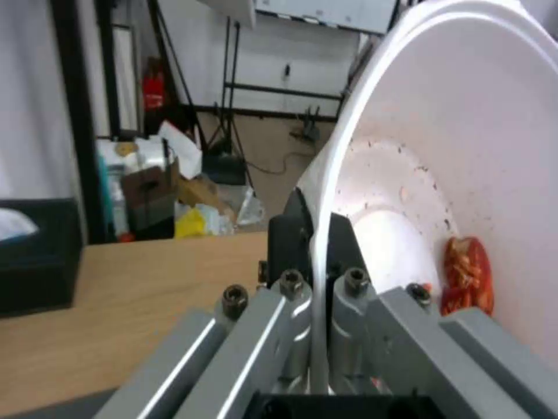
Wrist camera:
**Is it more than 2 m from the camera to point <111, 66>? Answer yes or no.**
No

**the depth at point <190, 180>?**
1.89 m

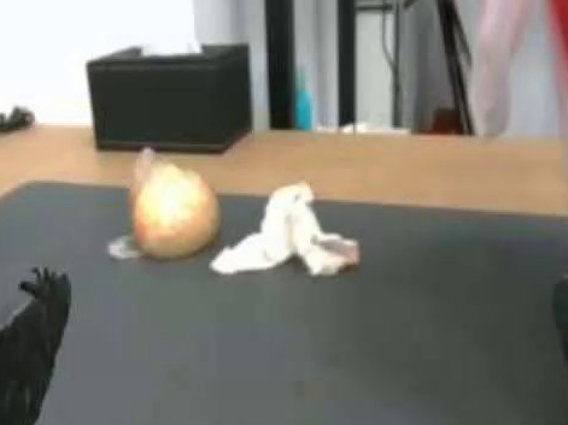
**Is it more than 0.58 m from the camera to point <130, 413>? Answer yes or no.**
No

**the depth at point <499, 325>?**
0.41 m

